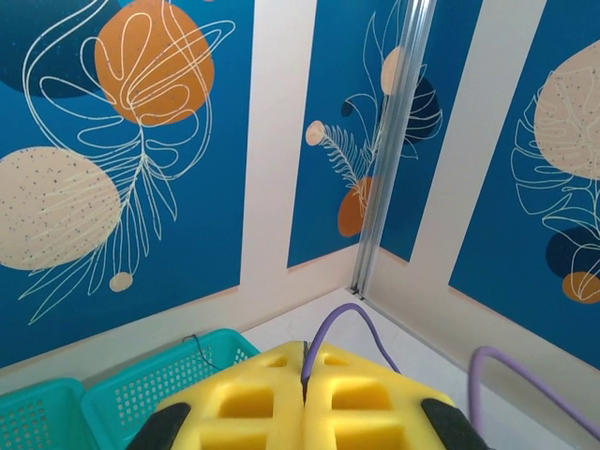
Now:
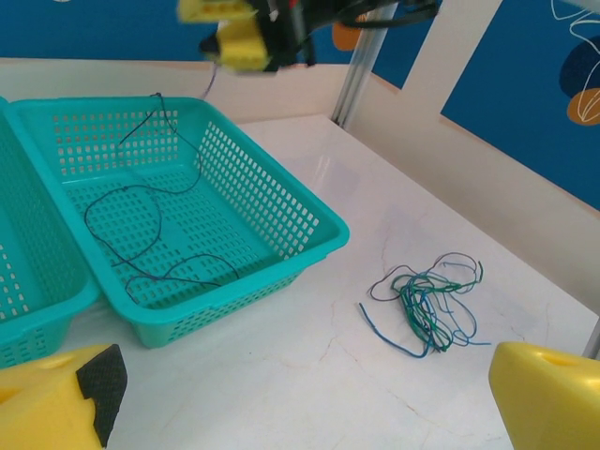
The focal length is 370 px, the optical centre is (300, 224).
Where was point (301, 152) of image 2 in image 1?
[324, 342]
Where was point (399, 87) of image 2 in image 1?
[407, 260]
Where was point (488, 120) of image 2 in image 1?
[493, 293]
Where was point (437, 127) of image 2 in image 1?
[447, 295]
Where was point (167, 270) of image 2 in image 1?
out of view
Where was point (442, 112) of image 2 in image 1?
[450, 284]
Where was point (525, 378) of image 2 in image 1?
on the gripper
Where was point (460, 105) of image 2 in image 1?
[464, 280]
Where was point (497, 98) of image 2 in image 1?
[496, 275]
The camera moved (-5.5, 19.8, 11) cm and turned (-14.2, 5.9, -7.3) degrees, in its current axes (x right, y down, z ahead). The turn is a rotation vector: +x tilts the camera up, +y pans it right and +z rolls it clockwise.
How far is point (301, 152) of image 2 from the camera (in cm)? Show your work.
In image 1: (324, 342)
Lens distortion: small
With the camera's turn undone = (324, 342) rotated by (14.2, -5.9, 7.3) degrees = (277, 246)
Disparity in y = 246 − 152 = 94 px
Pixels from centre = 246 − 224 = 22 px
Depth = (focal length × move down − pixels from centre × move ahead) / disparity = (370 × 19.8 − 22 × 11) / 94 = (7326 − 242) / 94 = 7084 / 94 = 75.4 cm
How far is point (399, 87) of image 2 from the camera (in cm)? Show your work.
In image 1: (407, 260)
Lens distortion: small
With the camera's turn undone = (407, 260) rotated by (14.2, -5.9, 7.3) degrees = (367, 179)
Disparity in y = 179 − 87 = 92 px
Pixels from centre = 179 − 224 = -45 px
Depth = (focal length × move down − pixels from centre × move ahead) / disparity = (370 × 19.8 − (-45) × 11) / 92 = (7326 − (-495)) / 92 = 7821 / 92 = 85.0 cm
